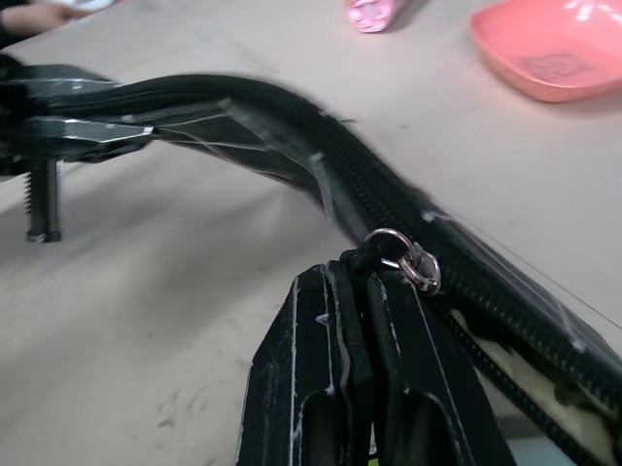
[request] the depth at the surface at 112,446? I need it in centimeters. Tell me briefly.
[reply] The depth of the surface at 112,446 is 18.9 cm.
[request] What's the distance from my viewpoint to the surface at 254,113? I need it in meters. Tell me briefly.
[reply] In this image, the depth of the surface at 254,113 is roughly 0.112 m.
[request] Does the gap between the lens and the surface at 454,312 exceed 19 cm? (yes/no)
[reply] no
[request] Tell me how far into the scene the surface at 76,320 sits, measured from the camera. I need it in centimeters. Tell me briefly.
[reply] In camera coordinates, the surface at 76,320 has a depth of 23.5 cm.
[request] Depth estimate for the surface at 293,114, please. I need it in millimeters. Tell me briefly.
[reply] The depth of the surface at 293,114 is 108 mm.
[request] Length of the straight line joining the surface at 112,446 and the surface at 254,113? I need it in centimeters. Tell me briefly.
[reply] distance from the surface at 112,446 to the surface at 254,113 is roughly 18.2 cm
